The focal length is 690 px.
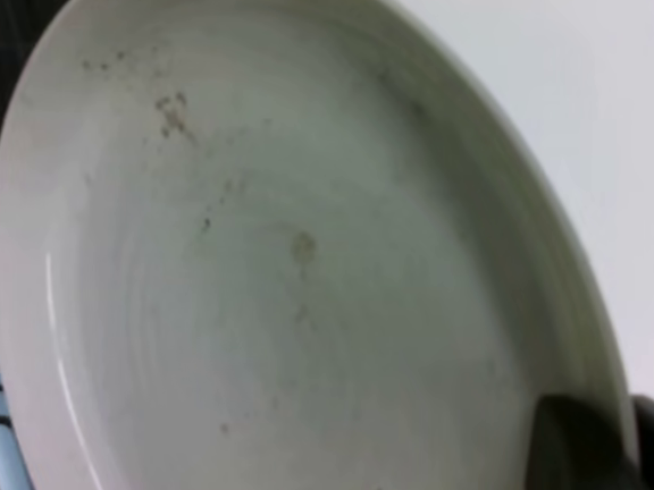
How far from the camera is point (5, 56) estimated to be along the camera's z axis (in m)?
0.351

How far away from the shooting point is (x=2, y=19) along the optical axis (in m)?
0.353

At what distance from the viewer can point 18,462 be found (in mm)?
303

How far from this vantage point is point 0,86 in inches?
13.62

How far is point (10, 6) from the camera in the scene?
0.359 m
